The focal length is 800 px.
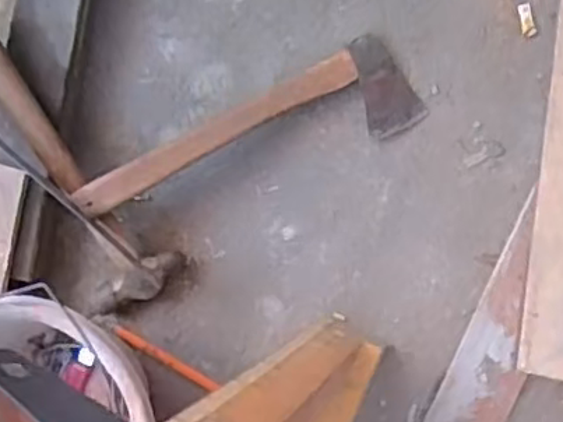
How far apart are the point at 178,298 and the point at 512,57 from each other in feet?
1.364

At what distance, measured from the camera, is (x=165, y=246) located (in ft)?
2.803

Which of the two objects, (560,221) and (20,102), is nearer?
(560,221)

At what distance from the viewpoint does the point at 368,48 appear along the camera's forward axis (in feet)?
2.572

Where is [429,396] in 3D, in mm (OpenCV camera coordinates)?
(149, 186, 809)

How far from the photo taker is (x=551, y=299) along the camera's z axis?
71.2 cm

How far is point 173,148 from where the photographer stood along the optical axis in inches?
31.40

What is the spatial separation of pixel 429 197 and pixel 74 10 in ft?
1.299

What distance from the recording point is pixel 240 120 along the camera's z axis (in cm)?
79.2

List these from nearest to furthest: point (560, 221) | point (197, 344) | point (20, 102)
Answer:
point (560, 221)
point (20, 102)
point (197, 344)

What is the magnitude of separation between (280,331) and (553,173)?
0.314m

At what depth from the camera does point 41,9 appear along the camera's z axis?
0.790 meters

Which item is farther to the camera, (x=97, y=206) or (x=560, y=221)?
(x=97, y=206)

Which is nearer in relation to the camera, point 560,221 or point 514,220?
point 560,221

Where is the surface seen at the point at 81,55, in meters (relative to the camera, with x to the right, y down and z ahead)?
(-0.204, -0.159, 0.821)

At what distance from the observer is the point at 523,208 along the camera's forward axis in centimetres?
77.6

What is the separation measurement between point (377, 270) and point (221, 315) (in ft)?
0.560

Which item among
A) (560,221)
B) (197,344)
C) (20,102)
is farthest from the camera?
(197,344)

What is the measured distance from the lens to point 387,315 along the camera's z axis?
0.816m

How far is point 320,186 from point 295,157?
0.039 meters

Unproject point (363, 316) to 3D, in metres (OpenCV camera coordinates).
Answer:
(0.084, 0.108, 0.820)

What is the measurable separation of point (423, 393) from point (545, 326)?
0.506ft

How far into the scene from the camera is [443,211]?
802mm
